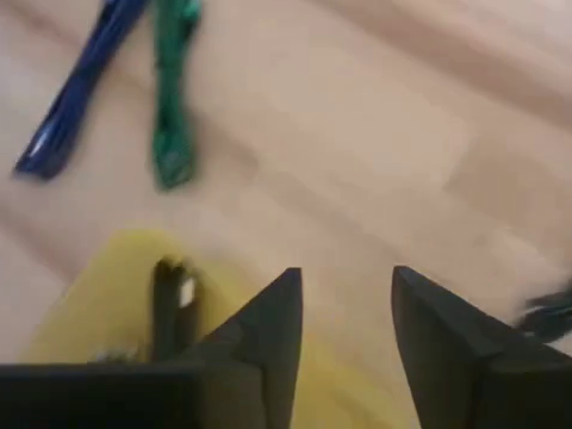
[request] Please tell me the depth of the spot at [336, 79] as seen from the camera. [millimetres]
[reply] About 255 mm from the camera.
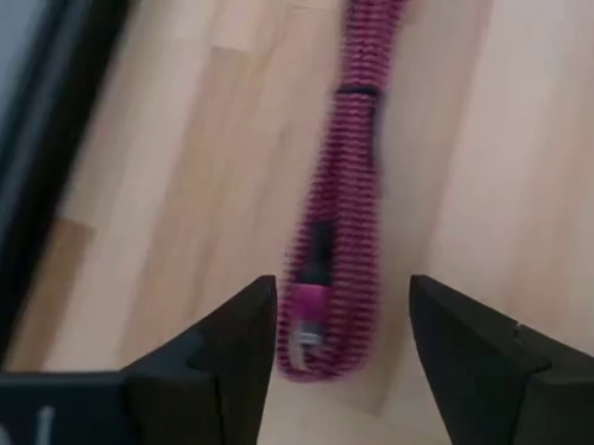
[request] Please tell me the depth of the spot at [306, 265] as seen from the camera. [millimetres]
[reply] About 108 mm from the camera.
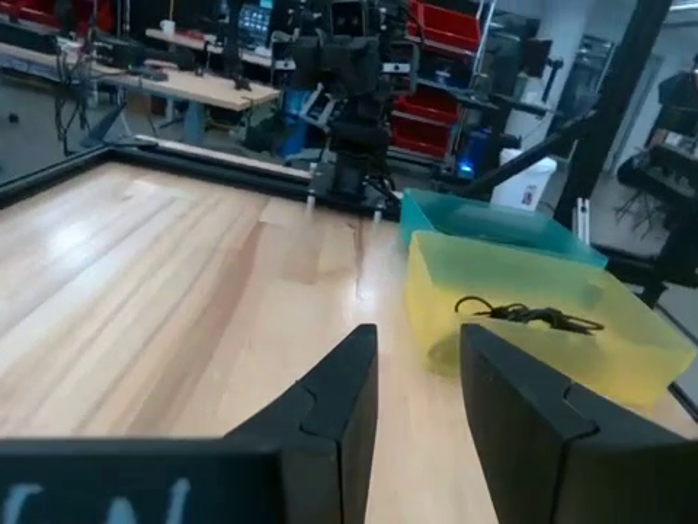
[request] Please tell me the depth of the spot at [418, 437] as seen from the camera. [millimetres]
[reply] About 337 mm from the camera.
